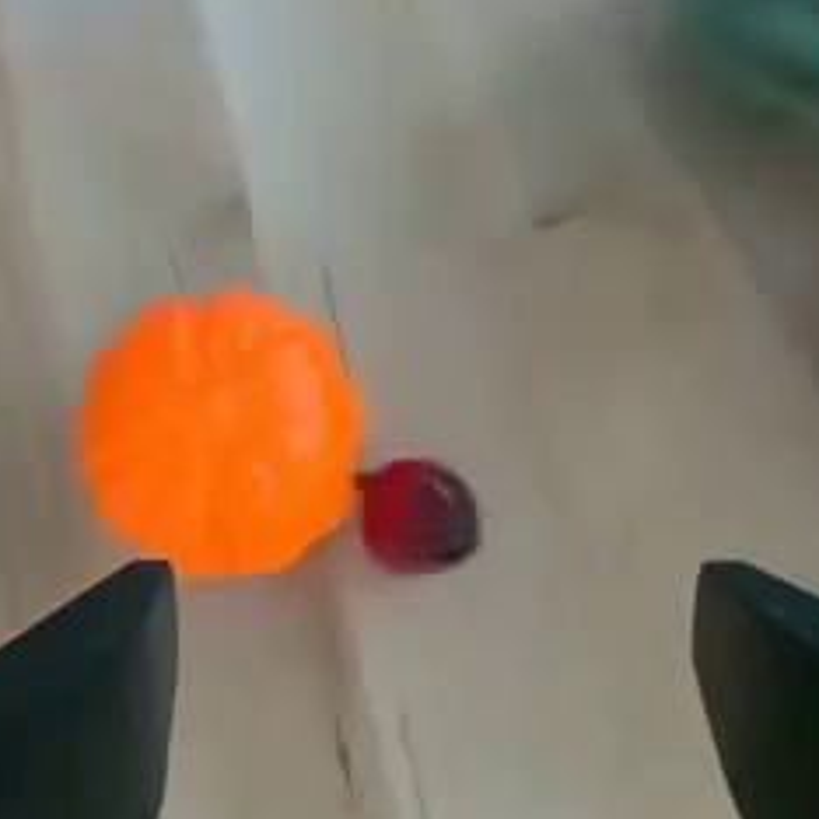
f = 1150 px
[request] Suppose a drawer is sized exactly for the small dark-red cherry at pixel x=414, y=516. Could the orange toy pumpkin go in it?
A: yes
B: no
[reply] B: no
[request] If the small dark-red cherry at pixel x=414, y=516 started tipping sideways toward the orange toy pumpkin, which side of the small dark-red cherry at pixel x=414, y=516, left or right as the camera sees it, would need a brace?
A: left
B: right
[reply] A: left
[request] One statement says the orange toy pumpkin is right of the image centre; another says it is left. Which should be accepted, the first or the second?
A: the first
B: the second
[reply] B: the second
[request] If you rescaled a life-size picture of the small dark-red cherry at pixel x=414, y=516 to the real size of the orange toy pumpkin, would it get smaller?
A: yes
B: no
[reply] B: no
